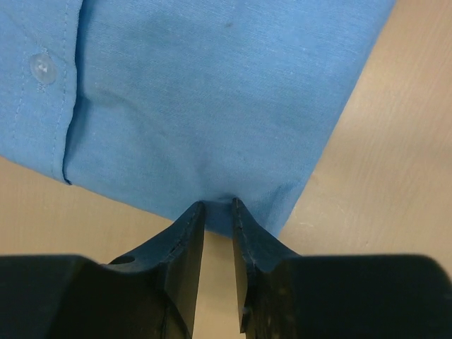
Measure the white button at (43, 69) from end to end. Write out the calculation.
True size ≈ 1.4 cm
Edges: (40, 54), (46, 84)
Size in the image = sqrt((46 - 40)^2 + (84 - 54)^2) = 31 px
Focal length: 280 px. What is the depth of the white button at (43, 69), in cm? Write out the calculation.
Depth = focal length * true size / size in the image = 280 * 1.4 / 31 = 12.6 cm
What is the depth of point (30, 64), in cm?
13.2
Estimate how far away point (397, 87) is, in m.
0.135
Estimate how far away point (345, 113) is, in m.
0.138
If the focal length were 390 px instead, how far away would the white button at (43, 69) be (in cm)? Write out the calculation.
Depth = focal length * true size / size in the image = 390 * 1.4 / 31 = 17.6 cm
